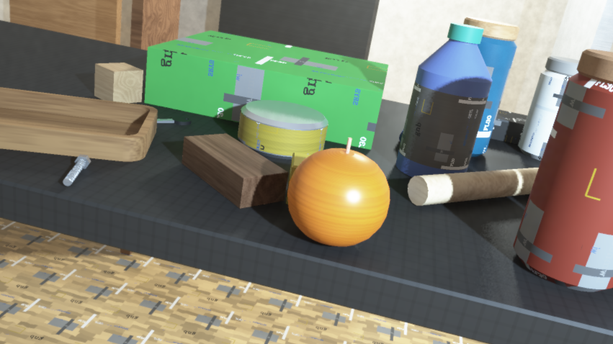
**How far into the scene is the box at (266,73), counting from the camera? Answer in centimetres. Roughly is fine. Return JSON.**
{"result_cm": 57}

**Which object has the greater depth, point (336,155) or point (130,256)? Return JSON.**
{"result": "point (130,256)"}

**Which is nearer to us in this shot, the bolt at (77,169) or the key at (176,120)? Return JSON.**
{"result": "bolt"}

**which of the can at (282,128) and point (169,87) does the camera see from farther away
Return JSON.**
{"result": "point (169,87)"}

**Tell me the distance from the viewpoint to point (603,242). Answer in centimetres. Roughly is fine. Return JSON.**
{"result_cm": 34}

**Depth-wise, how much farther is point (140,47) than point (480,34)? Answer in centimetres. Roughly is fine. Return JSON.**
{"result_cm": 120}

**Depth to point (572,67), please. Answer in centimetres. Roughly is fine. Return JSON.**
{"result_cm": 61}

